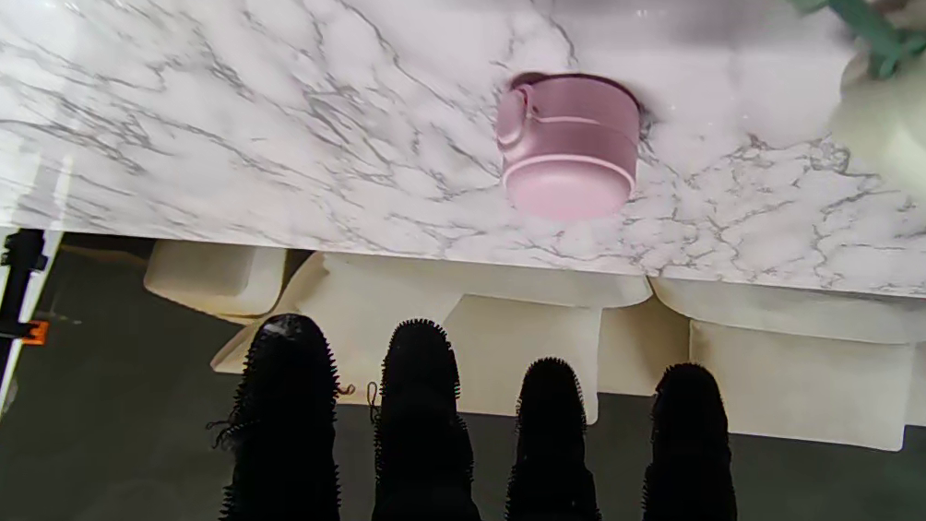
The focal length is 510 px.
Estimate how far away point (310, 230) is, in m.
0.465
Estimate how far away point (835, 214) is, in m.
0.344
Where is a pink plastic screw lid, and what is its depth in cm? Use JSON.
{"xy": [565, 129], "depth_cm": 21.3}
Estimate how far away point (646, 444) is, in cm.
64.4
